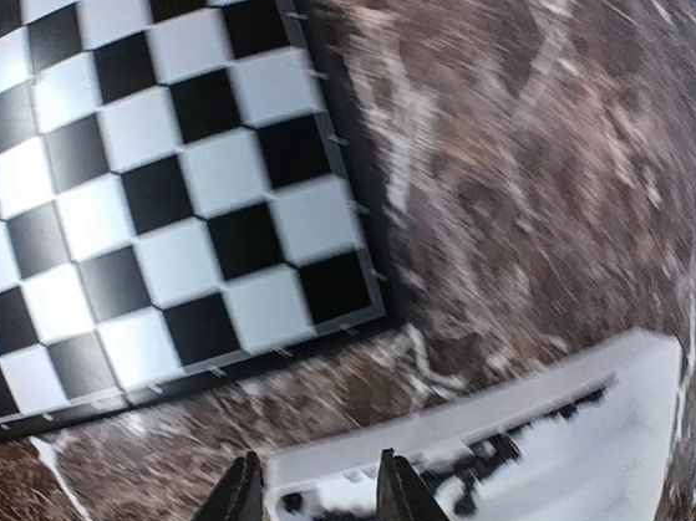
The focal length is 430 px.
Q: Work out how far point (x=97, y=496) is from the camera's viewpoint.
A: Around 0.190 metres.
Q: quick q: point (x=578, y=69) under 0.1 metres from the cam? Yes or no?
A: No.
Q: Which is closer to the camera if you compare point (x=341, y=392) and point (x=667, y=113)?
A: The nearer one is point (x=341, y=392).
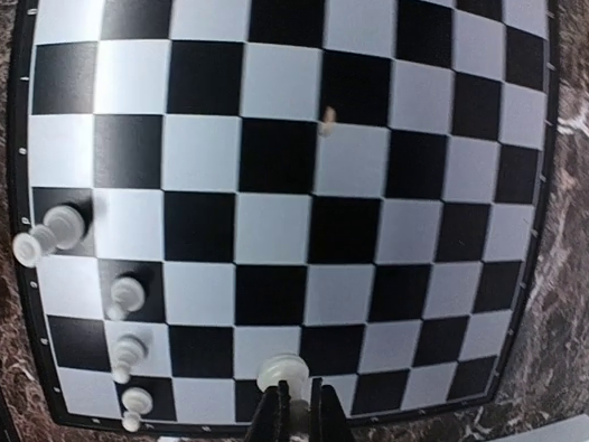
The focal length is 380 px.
Q: Work out how far point (x=403, y=137) is from the camera's viewpoint.
A: Around 0.164 metres.
Q: quick q: point (x=187, y=387) under 0.3 metres from the cam? Yes or no?
A: Yes.
Q: Which is closer to the camera if you compare point (x=198, y=323) and point (x=152, y=64)?
A: The nearer one is point (x=152, y=64).
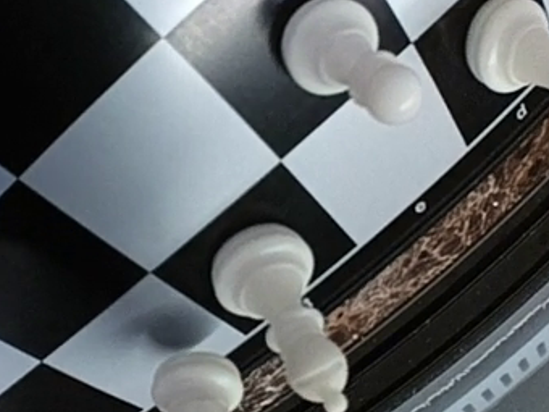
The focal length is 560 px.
Q: Work out how far point (x=146, y=374) is from the camera's viewpoint.
A: Around 0.117 metres.
Q: quick q: point (x=16, y=168) under 0.03 metres from the cam? Yes or no?
A: No.
Q: Which is closer to the camera if you compare point (x=486, y=388) and point (x=490, y=58)?
A: The nearer one is point (x=490, y=58).
